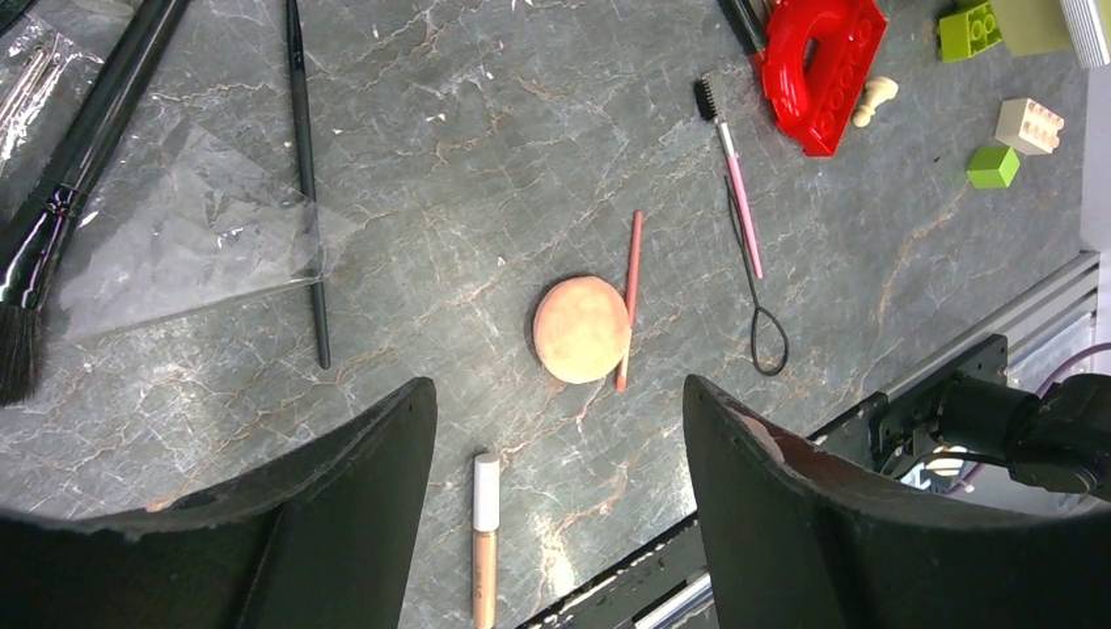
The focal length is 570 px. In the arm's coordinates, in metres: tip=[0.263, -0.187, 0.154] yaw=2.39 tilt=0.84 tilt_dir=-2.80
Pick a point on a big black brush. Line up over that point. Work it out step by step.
Big black brush: pixel (39, 228)
Going straight down, the gripper lands at: (422, 313)
Gap right in the image ≈ -0.135 m
Gap up in the image ≈ 0.042 m
Image right, in the arm's axes = (cos(yaw), sin(yaw)) = (cos(2.39), sin(2.39)) = (-0.731, 0.683)
Image up, in the arm's axes = (-sin(yaw), cos(yaw)) = (-0.683, -0.731)
Move = gap right · image right + gap up · image up = -0.135 · (-0.731, 0.683) + 0.042 · (-0.683, -0.731) = (0.070, -0.123) m
New position = tip + move = (0.263, -0.187) + (0.070, -0.123) = (0.333, -0.310) m
Distance to move = √(0.070² + (-0.123)²) = 0.142 m
Already lined up (within 0.02 m)? 0.142 ≥ 0.02, so no
